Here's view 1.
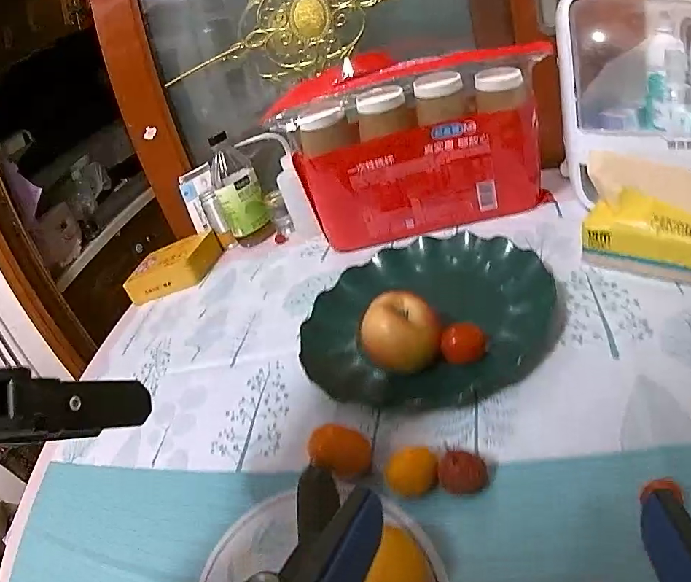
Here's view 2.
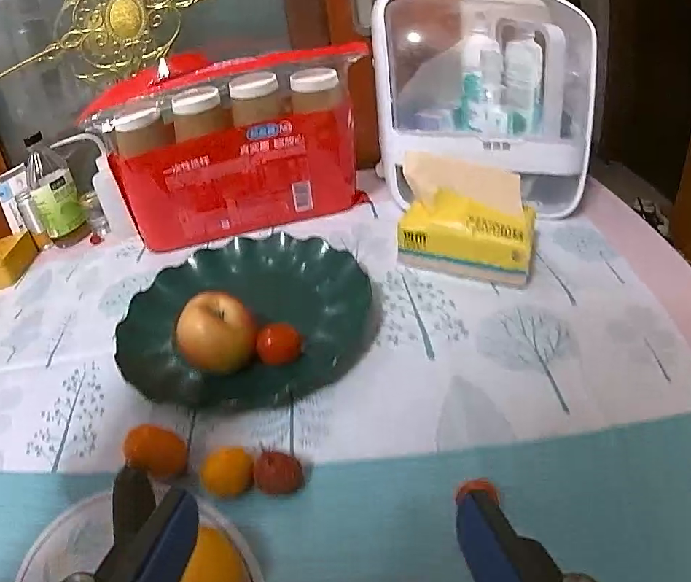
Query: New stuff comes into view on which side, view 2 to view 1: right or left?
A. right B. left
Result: B.
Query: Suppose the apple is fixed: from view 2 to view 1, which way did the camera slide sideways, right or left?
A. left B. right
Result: A.
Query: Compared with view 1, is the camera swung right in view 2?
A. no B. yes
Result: B.
